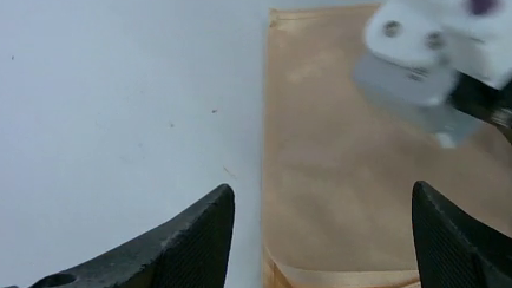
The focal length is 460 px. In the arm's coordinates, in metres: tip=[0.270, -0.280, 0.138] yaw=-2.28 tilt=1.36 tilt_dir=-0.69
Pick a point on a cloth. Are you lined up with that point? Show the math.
Cloth: pixel (342, 163)
Spot straight below the gripper: (335, 270)
Offset right in the image ≈ 0.006 m
Offset up in the image ≈ 0.067 m
Image right, in the arm's axes = (cos(yaw), sin(yaw)) = (cos(-2.28), sin(-2.28)) = (-0.651, -0.759)
Image up, in the arm's axes = (-sin(yaw), cos(yaw)) = (0.759, -0.651)
Move = offset right × image right + offset up × image up = 0.006 × (-0.651, -0.759) + 0.067 × (0.759, -0.651) = (0.047, -0.048) m
New position = tip + move = (0.270, -0.280) + (0.047, -0.048) = (0.317, -0.328) m
Distance to move = √(0.047² + (-0.048)²) = 0.067 m
Lined up (within 0.02 m)? 0.067 ≥ 0.02, so no
